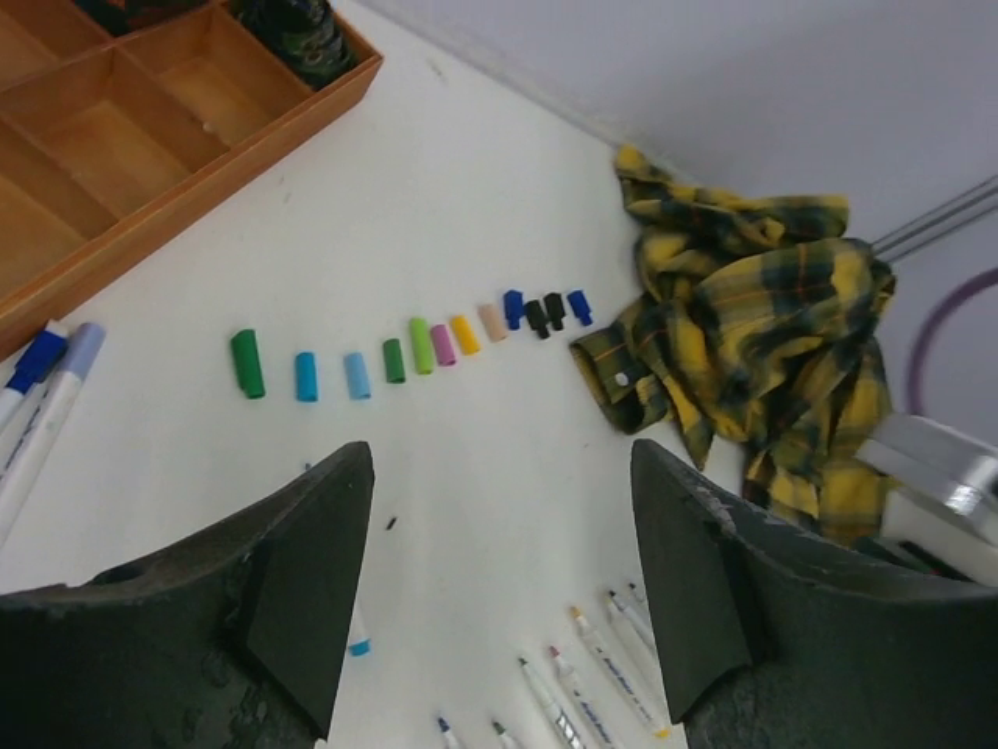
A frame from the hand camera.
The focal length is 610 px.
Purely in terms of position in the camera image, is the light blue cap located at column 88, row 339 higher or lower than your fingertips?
higher
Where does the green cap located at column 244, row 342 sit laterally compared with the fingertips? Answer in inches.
left 6.0 in
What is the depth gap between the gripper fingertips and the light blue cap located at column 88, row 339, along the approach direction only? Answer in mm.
132 mm
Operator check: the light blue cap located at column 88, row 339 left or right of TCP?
left
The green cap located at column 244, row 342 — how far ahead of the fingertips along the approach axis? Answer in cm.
16.3 cm
